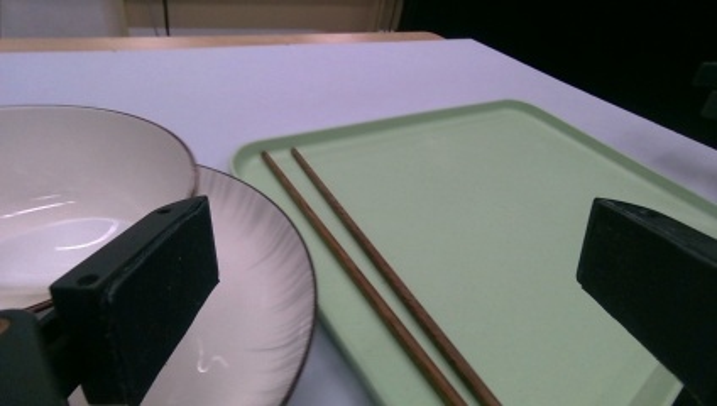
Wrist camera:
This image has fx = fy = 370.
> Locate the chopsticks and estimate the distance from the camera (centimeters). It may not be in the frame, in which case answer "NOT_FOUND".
(364, 279), 20.2 cm
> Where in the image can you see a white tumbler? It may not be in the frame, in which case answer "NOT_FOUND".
NOT_FOUND
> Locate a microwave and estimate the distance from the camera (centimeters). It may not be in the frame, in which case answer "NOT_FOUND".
NOT_FOUND
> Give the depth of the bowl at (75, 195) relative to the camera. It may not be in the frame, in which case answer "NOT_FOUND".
16.6 cm.
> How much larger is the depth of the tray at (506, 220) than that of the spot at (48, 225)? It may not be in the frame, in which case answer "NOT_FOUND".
11.2 cm.
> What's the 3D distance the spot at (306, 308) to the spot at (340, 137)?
18.7 cm.
